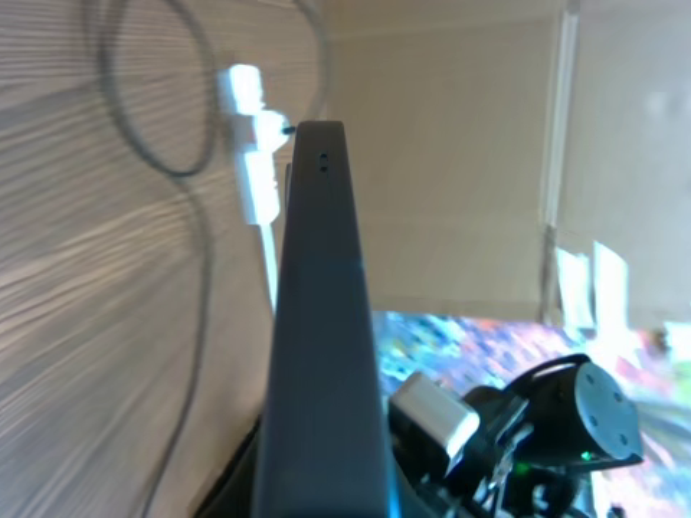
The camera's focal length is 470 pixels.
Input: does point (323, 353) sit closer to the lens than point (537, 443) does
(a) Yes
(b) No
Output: (a) Yes
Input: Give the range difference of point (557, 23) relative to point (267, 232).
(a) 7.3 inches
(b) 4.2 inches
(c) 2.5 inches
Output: (b) 4.2 inches
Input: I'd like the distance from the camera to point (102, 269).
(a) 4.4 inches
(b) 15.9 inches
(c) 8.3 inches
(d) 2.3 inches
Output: (b) 15.9 inches
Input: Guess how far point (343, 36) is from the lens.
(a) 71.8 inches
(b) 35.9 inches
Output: (b) 35.9 inches
